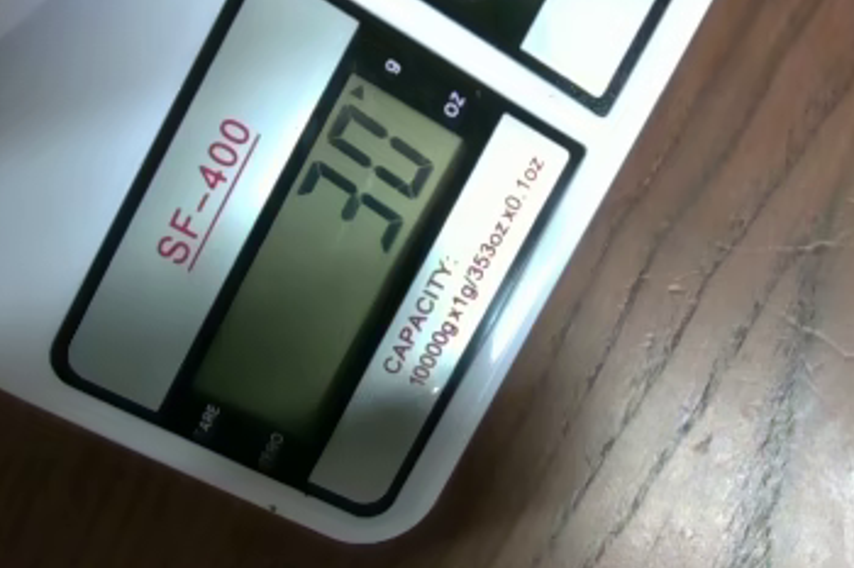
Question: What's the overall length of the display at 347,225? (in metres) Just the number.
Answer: 0.052

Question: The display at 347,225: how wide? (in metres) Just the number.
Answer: 0.020

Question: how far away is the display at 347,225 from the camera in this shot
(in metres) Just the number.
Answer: 0.120

